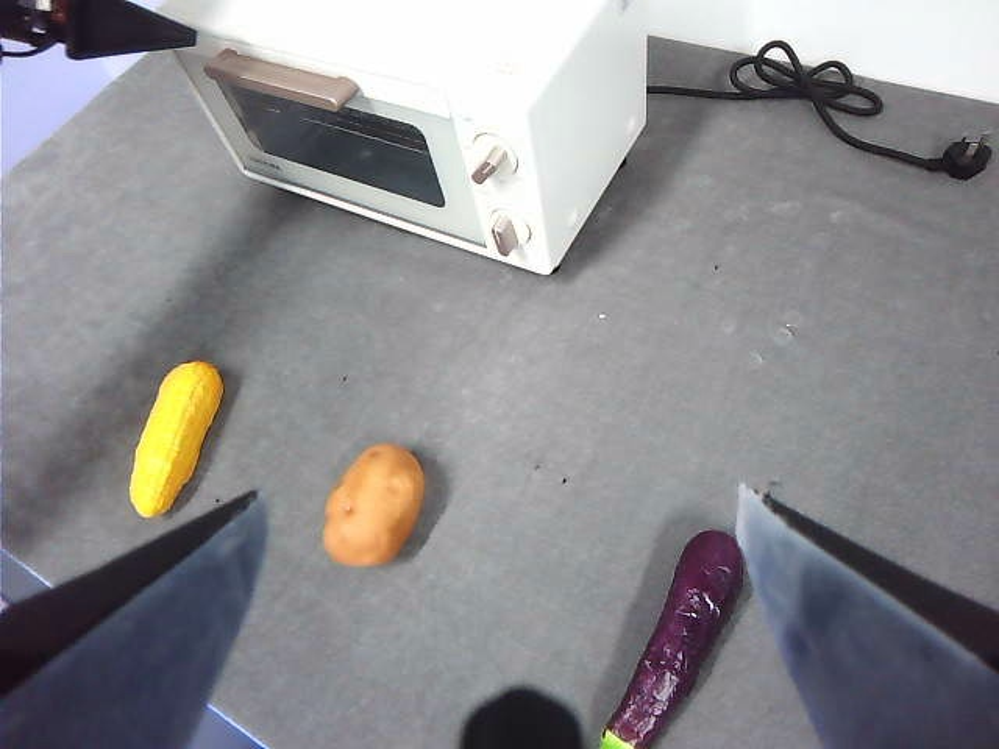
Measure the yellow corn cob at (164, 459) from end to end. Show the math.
Physical size ~ 13.0 cm
Opposite edges: (143, 515), (202, 363)
Size in the image = sqrt((202 - 143)**2 + (515 - 363)**2) = 163 px
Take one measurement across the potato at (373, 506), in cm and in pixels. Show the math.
Physical size ~ 6.2 cm
Opposite edges: (334, 487), (412, 526)
Size in the image = sqrt((412 - 334)**2 + (526 - 487)**2) = 87 px
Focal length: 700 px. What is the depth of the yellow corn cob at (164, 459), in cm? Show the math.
Depth = focal length * physical size / size in the image = 700 * 13.0 / 163 = 55.8 cm
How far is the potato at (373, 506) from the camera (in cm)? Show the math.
Depth = focal length * physical size / size in the image = 700 * 6.2 / 87 = 49.9 cm
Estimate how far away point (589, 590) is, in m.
0.491
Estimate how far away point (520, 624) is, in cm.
48.6
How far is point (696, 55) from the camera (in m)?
0.762
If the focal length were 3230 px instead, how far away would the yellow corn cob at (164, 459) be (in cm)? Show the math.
Depth = focal length * physical size / size in the image = 3230 * 13.0 / 163 = 257.6 cm
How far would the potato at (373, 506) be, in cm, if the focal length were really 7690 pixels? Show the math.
Depth = focal length * physical size / size in the image = 7690 * 6.2 / 87 = 548.0 cm
